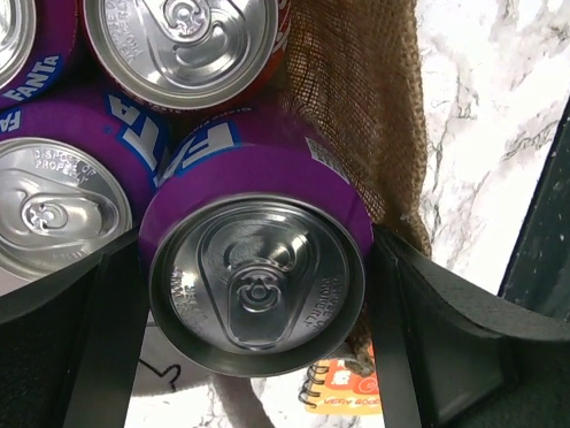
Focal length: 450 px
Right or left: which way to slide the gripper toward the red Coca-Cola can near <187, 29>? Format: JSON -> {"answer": "left"}
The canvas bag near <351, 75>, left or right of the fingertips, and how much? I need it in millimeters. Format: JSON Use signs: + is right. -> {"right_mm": 29}
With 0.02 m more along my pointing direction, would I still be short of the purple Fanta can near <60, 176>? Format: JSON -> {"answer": false}
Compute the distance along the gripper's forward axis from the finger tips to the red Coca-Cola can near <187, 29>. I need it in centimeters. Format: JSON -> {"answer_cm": 3.3}
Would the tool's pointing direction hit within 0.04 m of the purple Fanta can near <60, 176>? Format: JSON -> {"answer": false}
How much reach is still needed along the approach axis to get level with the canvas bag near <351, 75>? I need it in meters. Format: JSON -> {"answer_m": 0.033}
